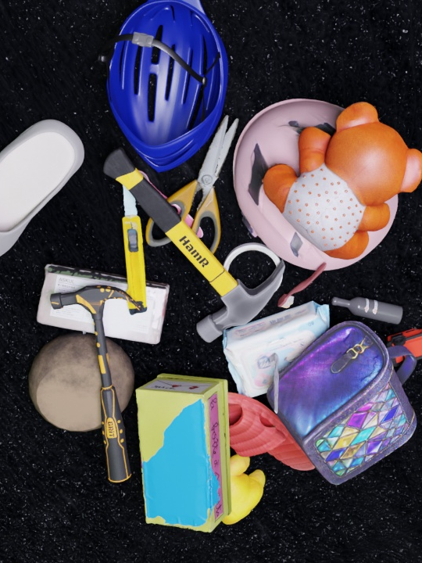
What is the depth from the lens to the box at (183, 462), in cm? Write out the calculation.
Edge pixels: (181, 374), (187, 528)
Physical size parallel to the image plane ≈ 23.4 cm
Size in the image = √((187 − 181)² + (528 − 374)²) = 154 px
Focal length ≈ 720 px
Depth = focal length × physical size / size in the image = 720 × 23.4 / 154 = 109.4 cm
